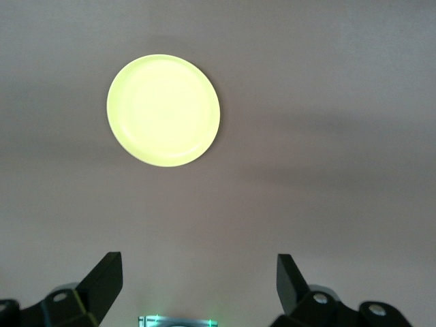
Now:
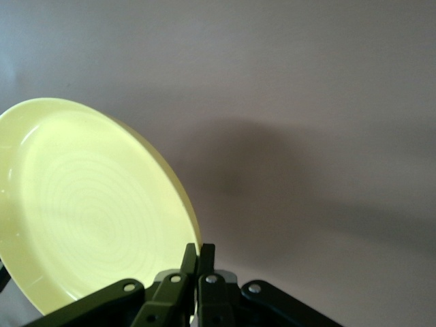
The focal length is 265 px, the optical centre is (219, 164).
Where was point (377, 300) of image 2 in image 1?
[243, 164]
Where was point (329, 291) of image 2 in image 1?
[215, 166]
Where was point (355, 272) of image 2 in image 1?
[229, 148]
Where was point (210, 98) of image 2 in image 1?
[119, 32]
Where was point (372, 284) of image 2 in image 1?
[239, 154]
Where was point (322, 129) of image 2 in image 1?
[200, 53]
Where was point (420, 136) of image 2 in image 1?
[252, 55]
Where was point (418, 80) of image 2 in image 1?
[247, 21]
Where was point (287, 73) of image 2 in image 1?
[174, 14]
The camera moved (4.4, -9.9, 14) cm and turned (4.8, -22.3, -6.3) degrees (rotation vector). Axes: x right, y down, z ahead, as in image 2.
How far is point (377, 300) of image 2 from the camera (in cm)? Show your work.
Match in image 1: (243, 164)
Lens distortion: small
With the camera's turn undone = (243, 164) rotated by (-4.8, 22.3, 6.3) degrees = (355, 197)
Parallax in y = 197 - 300 = -103 px
Pixels from centre = 197 - 164 = 33 px
Depth = (focal length * move down - pixels from centre * move ahead) / parallax = (265 * (-9.9) - 33 * 14) / (-103) = (-2623.5 - 462) / (-103) = -3085.5 / (-103) = 30.0 cm
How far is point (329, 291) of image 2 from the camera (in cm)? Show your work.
Match in image 1: (215, 166)
Lens distortion: small
With the camera's turn undone = (215, 166) rotated by (-4.8, 22.3, 6.3) degrees = (322, 195)
Parallax in y = 195 - 291 = -96 px
Pixels from centre = 195 - 164 = 31 px
Depth = (focal length * move down - pixels from centre * move ahead) / parallax = (265 * (-9.9) - 31 * 14) / (-96) = (-2623.5 - 434) / (-96) = -3057.5 / (-96) = 31.8 cm
